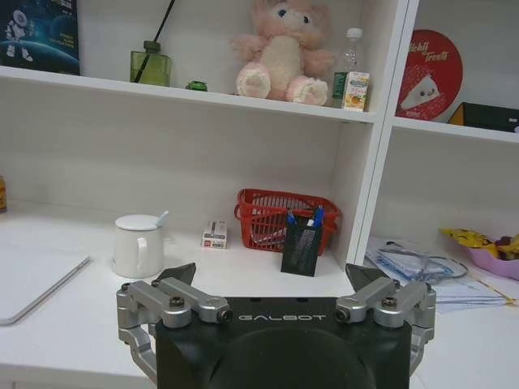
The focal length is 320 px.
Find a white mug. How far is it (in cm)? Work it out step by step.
Position in the image: (137, 245)
Edge pixels: (115, 242), (164, 246)
Apparent size = sqrt((164 - 115)^2 + (246 - 242)^2) = 49 px
Actual size ≈ 8.5 cm
Depth = focal length * actual size / apparent size = 320 * 8.5 / 49 = 55.5 cm
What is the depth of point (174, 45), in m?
0.818
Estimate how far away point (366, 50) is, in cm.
72.1
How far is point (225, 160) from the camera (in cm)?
88.7
